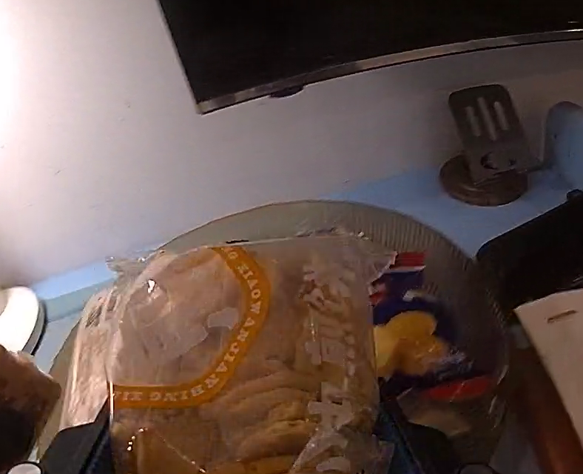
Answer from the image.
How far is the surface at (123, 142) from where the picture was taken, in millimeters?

The camera is separated from the surface at (123, 142) by 416 mm.

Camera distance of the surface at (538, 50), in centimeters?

From where the picture was taken, the surface at (538, 50) is about 40.4 cm away.

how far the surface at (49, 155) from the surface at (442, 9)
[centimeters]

Taking depth into account, the surface at (49, 155) and the surface at (442, 9) are 37.8 cm apart.

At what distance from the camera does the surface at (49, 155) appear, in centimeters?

Looking through the camera, the surface at (49, 155) is about 40.8 cm away.

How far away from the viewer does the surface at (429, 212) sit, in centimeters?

The z-distance from the camera to the surface at (429, 212) is 41.6 cm.

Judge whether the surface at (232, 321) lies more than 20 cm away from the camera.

No

